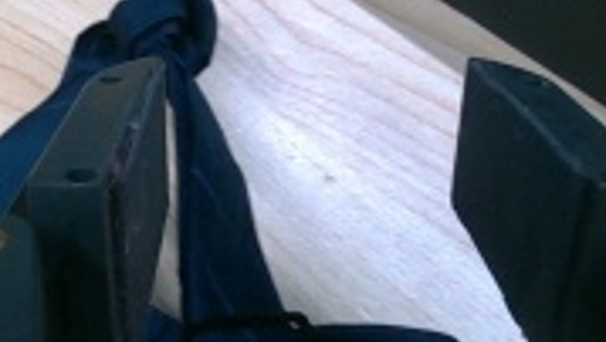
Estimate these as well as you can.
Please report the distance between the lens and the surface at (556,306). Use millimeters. 81 mm
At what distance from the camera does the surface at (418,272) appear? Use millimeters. 148 mm
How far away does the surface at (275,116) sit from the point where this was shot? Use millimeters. 163 mm
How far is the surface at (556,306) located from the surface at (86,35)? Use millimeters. 122 mm
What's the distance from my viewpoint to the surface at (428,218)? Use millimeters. 153 mm
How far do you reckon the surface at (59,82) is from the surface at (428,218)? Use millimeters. 88 mm
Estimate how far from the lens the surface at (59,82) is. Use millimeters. 166 mm
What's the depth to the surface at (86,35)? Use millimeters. 165 mm
